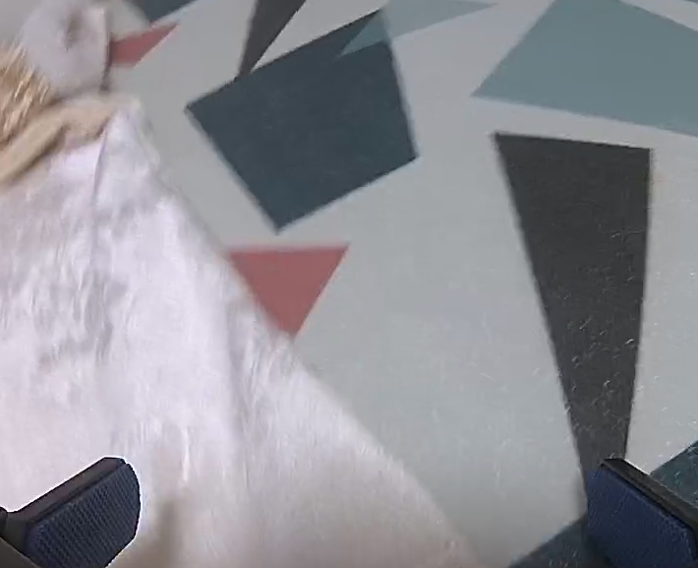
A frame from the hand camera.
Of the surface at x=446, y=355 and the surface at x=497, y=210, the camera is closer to the surface at x=446, y=355.
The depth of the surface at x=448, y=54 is 13.1 inches.
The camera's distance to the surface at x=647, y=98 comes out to 10.4 inches.
